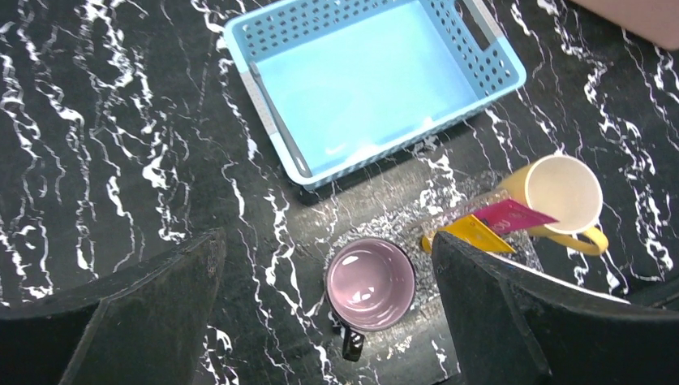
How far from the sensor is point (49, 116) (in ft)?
1.446

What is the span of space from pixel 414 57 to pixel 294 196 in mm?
256

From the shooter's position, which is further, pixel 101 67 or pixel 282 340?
pixel 101 67

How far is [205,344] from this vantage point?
1.308 ft

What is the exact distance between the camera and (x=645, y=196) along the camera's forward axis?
472 millimetres

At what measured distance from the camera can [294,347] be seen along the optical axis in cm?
40.5

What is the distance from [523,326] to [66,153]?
1.739 ft

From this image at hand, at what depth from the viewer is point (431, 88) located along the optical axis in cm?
48.0

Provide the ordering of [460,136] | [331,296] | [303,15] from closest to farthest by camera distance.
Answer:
[331,296], [303,15], [460,136]

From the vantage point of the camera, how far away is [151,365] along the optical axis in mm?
89

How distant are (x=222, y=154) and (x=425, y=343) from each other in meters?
0.340

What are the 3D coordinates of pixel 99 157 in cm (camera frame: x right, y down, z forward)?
(-30.4, -4.4, 43.4)

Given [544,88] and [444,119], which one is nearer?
[444,119]

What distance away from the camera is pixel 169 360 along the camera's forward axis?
3.91 inches

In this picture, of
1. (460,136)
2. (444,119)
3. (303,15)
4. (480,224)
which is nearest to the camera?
(480,224)

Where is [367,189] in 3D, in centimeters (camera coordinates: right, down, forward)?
(3.6, -0.4, 44.9)

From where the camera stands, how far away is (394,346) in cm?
41.2

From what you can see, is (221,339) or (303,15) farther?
(303,15)

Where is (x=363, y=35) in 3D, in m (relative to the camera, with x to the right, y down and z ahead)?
(0.034, -0.219, 0.491)

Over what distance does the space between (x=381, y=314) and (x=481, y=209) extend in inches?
5.74

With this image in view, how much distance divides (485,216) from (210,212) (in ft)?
1.030

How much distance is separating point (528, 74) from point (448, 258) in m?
0.474

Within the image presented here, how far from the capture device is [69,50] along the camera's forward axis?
461 millimetres
